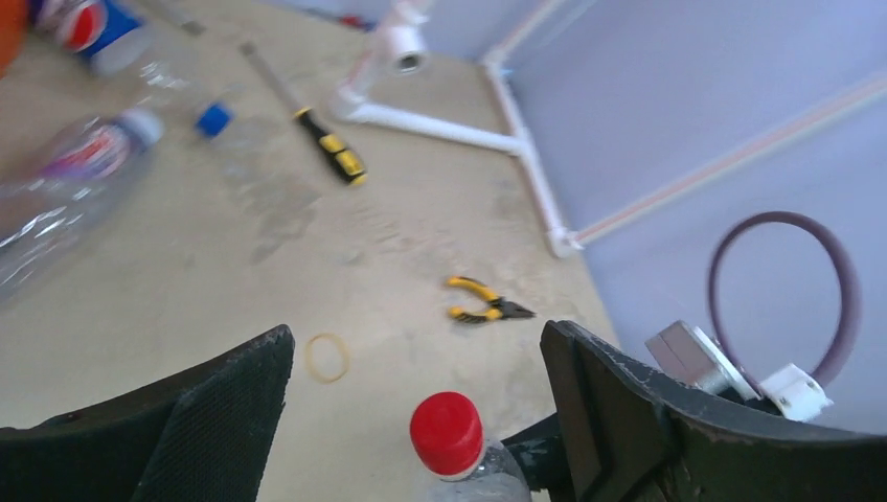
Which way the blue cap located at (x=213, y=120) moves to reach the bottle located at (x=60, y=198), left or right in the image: left.
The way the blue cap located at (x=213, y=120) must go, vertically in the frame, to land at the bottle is down.
